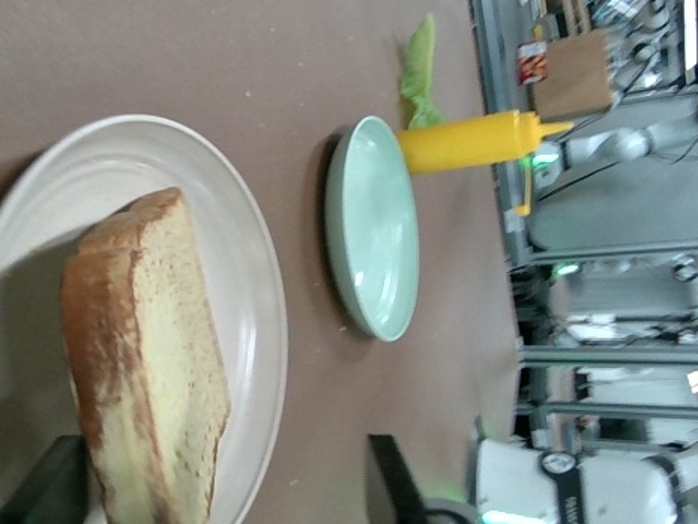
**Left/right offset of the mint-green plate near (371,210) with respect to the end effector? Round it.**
The lateral shift required before the jaws line up with the mint-green plate near (371,210) is 11cm right.

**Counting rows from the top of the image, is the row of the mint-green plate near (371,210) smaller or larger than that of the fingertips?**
The row number is smaller for the mint-green plate near (371,210).

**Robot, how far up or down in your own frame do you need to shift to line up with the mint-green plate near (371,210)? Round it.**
To line the gripper up with the mint-green plate near (371,210) in its own frame, it must move 5cm up.

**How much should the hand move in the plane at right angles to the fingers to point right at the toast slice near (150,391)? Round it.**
In the plane normal to the approach direction, the tool must move to align with the toast slice near (150,391) by 2cm left and 2cm up.

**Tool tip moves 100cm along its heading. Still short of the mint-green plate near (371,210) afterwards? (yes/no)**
no

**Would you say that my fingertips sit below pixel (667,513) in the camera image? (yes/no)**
No.

